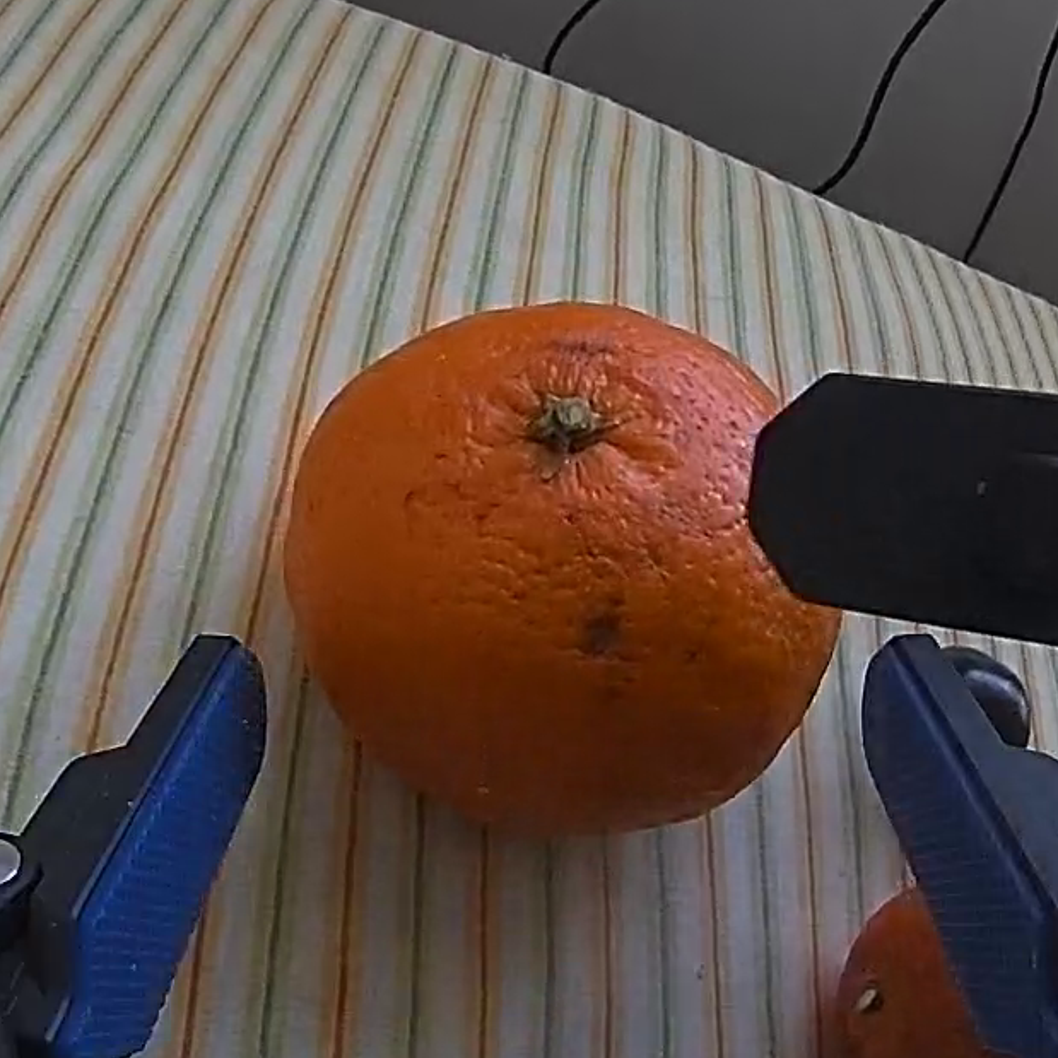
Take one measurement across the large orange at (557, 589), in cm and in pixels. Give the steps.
True size ≈ 6.3 cm
Edges: (481, 315), (624, 828)
Apparent size = √((624 − 481)² + (828 − 315)²) = 533 px
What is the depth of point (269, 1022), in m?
0.106
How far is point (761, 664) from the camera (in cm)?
11.1
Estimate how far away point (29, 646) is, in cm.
12.4
